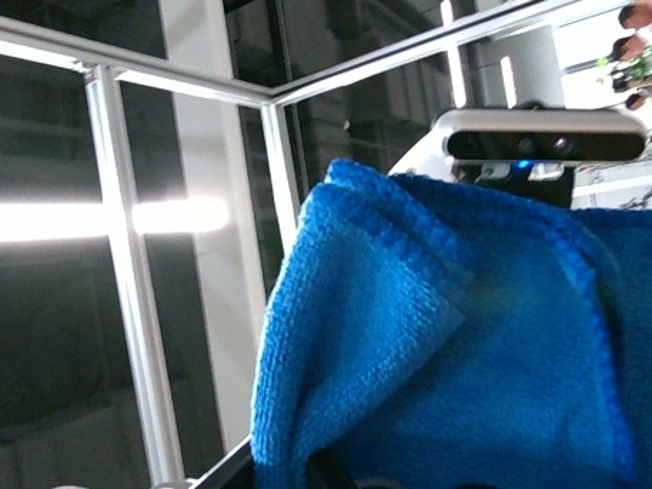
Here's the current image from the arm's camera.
[INFO] distance the towel located at (505, 379) to the point at (296, 455): 51 millimeters
[INFO] lens-to-point at (114, 160) distance: 976 millimeters
[INFO] foreground pick, the towel located at (505, 379) vs the point at (40, 34): The towel located at (505, 379)
[INFO] the point at (318, 472) depth from viewpoint: 119 millimeters
[INFO] the point at (384, 265) z distance from camera: 123 millimeters
[INFO] camera range to the point at (296, 455): 119 millimeters
